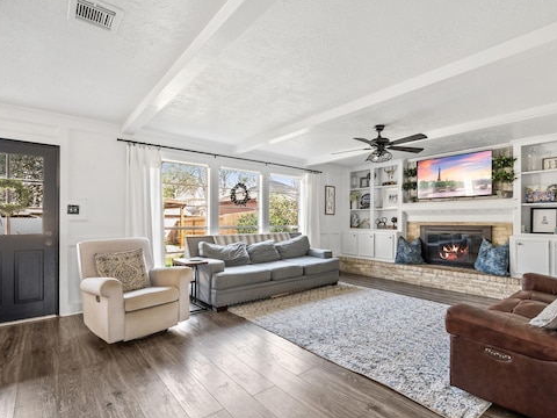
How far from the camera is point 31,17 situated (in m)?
2.17

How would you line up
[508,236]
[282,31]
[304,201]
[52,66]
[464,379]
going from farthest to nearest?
[304,201]
[508,236]
[52,66]
[282,31]
[464,379]

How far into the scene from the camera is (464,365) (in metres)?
1.84

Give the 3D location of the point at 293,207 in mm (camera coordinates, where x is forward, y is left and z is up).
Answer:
(6666, -349, 24)

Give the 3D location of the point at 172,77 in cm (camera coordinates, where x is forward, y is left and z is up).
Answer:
(269, 88, 110)

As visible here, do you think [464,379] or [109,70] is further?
[109,70]

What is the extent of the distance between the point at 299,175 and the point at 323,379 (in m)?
4.84

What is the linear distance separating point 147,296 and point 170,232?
2.11m

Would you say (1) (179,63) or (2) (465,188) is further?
(2) (465,188)

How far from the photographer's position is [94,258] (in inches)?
132

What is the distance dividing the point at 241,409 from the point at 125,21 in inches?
103

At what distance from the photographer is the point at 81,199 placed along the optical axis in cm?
412

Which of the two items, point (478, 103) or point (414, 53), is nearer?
point (414, 53)

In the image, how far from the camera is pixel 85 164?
4170 millimetres

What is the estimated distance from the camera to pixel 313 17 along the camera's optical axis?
202cm

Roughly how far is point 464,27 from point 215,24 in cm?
166

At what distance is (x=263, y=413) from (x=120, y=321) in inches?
68.3

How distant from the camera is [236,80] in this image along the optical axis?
2960 millimetres

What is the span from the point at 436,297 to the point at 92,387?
4219mm

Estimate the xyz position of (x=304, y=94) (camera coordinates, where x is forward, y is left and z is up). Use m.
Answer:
(3.23, -0.29, 1.19)

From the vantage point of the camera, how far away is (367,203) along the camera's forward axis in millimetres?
6993

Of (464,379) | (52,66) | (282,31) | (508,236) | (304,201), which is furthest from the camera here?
(304,201)

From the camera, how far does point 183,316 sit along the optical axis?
3.34 meters
